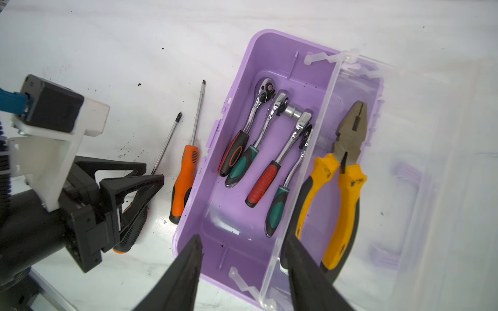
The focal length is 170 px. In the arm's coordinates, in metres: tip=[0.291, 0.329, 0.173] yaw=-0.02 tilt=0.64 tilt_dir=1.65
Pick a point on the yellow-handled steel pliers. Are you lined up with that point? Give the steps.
Yellow-handled steel pliers: at (351, 128)
Going straight down, the gripper lands at: (248, 205)
Offset right in the image ~ 0.101 m
Offset up in the image ~ 0.076 m
Image right, in the arm's axes = (cos(yaw), sin(yaw)) = (cos(-0.02), sin(-0.02)) = (1.000, -0.020)
Image up, in the arm's axes = (-sin(yaw), cos(yaw)) = (0.020, 1.000)
Move = offset right * image right + offset up * image up = 0.101 * (1.000, -0.020) + 0.076 * (0.020, 1.000) = (0.103, 0.074) m
Target = tip + move = (0.291, 0.329) + (0.103, 0.074) = (0.394, 0.403) m
Length of the move = sqrt(0.103**2 + 0.074**2) = 0.127 m
Lined up (within 0.02 m)? 0.127 >= 0.02, so no
